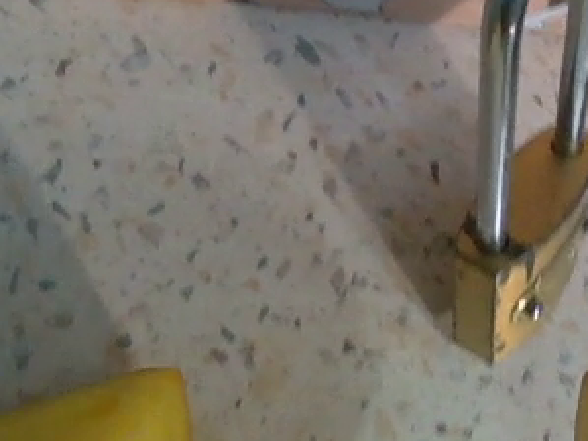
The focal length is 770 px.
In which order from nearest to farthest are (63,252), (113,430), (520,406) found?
1. (113,430)
2. (63,252)
3. (520,406)

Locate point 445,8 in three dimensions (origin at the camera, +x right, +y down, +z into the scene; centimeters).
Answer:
(2.5, -3.5, 12.4)

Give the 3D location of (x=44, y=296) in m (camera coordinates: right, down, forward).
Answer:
(-0.031, 0.009, 0.099)

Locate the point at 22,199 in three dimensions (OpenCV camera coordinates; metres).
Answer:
(-0.034, -0.003, 0.100)

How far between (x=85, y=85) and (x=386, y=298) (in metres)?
0.05

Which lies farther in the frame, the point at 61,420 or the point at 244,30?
the point at 244,30

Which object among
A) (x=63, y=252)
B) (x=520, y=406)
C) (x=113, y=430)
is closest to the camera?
(x=113, y=430)

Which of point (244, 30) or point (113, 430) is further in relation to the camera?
point (244, 30)

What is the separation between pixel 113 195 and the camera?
0.10 m

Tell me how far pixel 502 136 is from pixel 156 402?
0.05m

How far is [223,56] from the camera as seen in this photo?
11.4 centimetres

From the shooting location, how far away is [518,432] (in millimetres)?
127

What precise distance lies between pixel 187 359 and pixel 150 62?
4.1cm

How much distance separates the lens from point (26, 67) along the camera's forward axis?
10.2 cm

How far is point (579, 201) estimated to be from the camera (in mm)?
107

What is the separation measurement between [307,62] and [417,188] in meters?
0.03

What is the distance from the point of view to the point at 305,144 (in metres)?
0.12

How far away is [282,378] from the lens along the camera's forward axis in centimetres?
11.1

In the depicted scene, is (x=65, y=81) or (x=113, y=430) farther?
(x=65, y=81)

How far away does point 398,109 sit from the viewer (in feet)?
0.41

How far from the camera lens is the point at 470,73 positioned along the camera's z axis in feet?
0.44

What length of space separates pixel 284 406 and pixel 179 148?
0.04m
